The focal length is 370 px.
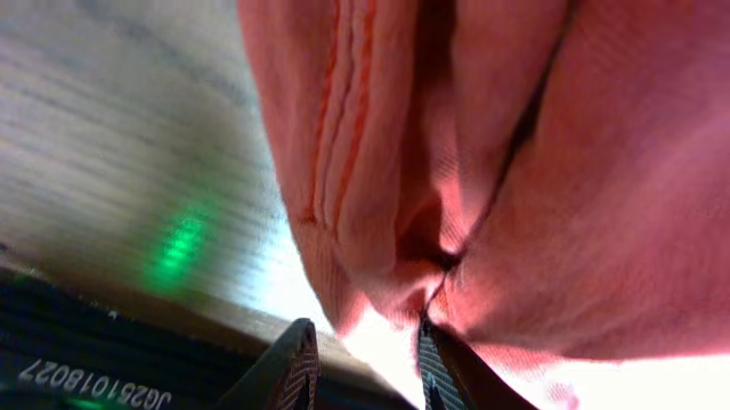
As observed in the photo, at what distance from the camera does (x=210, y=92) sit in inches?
2.41

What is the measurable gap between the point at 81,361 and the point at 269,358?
97mm

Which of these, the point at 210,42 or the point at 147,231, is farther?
the point at 147,231

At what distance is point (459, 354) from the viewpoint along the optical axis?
71 millimetres

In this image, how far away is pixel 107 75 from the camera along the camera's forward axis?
6.1 centimetres

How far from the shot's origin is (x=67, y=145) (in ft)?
0.24

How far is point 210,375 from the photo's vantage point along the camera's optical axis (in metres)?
0.14

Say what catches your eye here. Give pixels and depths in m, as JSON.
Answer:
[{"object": "green glow", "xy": [177, 246], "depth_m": 0.098}]

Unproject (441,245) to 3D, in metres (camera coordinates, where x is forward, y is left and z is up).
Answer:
(0.078, -0.016, -0.008)

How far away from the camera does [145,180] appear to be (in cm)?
8.0

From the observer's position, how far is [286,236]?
0.290 ft

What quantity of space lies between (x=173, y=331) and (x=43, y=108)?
0.10m

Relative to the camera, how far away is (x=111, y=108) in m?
0.07

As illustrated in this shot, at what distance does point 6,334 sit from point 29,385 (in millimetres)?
19

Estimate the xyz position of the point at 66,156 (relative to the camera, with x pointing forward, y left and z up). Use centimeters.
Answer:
(7.7, 6.4, 1.0)

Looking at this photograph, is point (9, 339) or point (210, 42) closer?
point (210, 42)

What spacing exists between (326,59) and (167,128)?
3.5cm

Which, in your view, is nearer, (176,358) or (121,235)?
(121,235)
